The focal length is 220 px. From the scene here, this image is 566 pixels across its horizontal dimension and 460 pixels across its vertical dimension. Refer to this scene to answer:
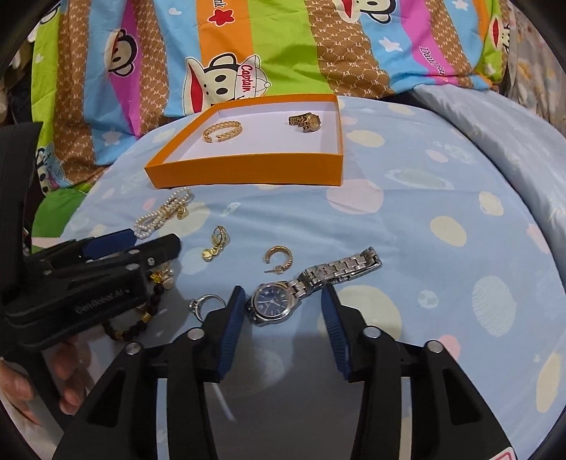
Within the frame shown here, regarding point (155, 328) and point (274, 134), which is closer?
point (155, 328)

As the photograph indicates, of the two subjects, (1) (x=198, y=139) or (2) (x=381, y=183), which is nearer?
(2) (x=381, y=183)

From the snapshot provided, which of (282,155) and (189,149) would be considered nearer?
(282,155)

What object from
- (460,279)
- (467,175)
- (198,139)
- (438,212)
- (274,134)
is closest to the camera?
(460,279)

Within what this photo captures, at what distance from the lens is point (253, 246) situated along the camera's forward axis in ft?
0.50

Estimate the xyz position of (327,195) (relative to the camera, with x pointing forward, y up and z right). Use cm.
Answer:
(17.4, 3.5, 3.5)

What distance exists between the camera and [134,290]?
0.292 feet

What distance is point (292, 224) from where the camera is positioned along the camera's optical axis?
0.16 metres

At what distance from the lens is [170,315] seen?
127 mm

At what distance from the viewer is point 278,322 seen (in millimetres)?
116

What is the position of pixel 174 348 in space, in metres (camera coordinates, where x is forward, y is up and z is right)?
(0.065, -0.040, -0.039)

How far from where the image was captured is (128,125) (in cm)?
46.0

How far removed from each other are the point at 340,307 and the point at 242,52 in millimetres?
563

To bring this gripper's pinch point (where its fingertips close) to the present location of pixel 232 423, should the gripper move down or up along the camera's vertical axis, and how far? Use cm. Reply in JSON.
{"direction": "down", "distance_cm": 6.1}

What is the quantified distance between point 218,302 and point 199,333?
0.06 meters

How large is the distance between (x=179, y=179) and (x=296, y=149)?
13.1 cm

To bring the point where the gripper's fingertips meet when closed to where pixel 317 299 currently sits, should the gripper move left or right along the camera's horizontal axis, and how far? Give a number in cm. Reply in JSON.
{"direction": "right", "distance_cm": 1.8}

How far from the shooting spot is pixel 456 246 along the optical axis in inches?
5.02

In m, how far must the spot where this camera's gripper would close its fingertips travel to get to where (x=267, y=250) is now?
0.04

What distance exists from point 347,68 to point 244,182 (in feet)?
1.32

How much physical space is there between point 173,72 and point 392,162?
1.842ft

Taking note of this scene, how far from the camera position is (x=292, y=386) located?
94mm

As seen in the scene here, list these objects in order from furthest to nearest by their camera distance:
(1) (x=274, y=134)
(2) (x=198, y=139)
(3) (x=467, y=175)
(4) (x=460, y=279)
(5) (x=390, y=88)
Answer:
(5) (x=390, y=88) > (2) (x=198, y=139) > (1) (x=274, y=134) > (3) (x=467, y=175) > (4) (x=460, y=279)

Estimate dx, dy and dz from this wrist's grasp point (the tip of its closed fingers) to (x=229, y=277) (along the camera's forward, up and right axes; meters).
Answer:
(0.011, 0.011, -0.038)

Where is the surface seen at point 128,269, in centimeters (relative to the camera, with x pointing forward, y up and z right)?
(8.9, -1.5, -7.8)

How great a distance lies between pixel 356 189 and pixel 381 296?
9.7cm

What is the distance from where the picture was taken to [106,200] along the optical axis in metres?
0.24
